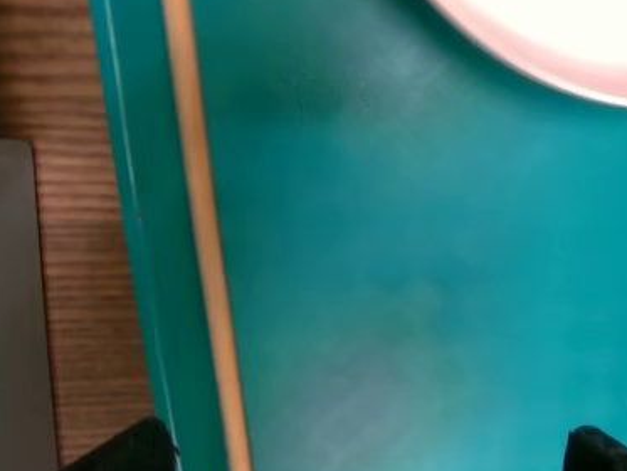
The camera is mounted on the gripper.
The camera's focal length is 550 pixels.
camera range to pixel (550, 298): 7 inches
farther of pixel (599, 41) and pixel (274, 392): pixel (274, 392)
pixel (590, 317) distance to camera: 7 inches
